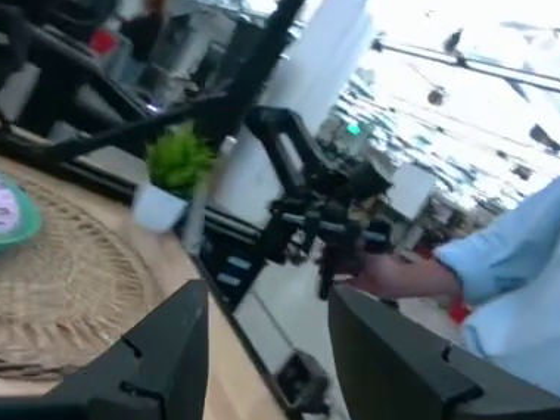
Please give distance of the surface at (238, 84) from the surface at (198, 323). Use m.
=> 0.664 m
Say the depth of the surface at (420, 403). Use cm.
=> 7.0 cm
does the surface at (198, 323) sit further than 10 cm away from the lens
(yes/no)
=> no
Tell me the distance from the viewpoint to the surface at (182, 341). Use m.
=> 0.073 m
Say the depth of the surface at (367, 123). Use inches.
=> 151.3 in
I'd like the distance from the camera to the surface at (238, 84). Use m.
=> 0.712 m
